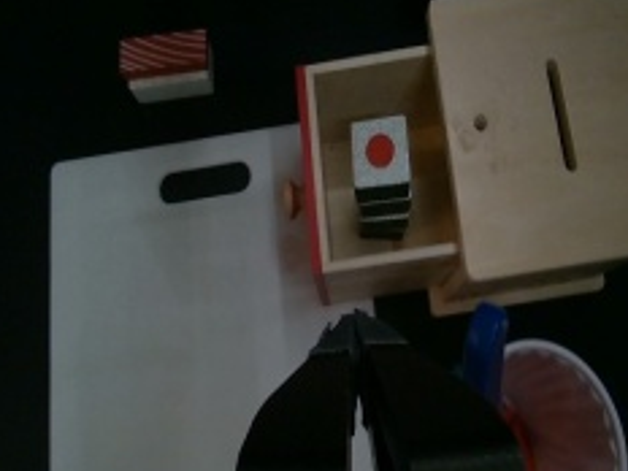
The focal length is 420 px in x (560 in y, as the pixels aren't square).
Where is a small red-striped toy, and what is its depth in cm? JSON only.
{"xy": [166, 58], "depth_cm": 34.5}
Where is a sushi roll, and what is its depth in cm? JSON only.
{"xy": [380, 171], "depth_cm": 27.0}
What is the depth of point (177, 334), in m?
0.34
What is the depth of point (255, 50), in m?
0.38
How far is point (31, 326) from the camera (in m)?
0.34
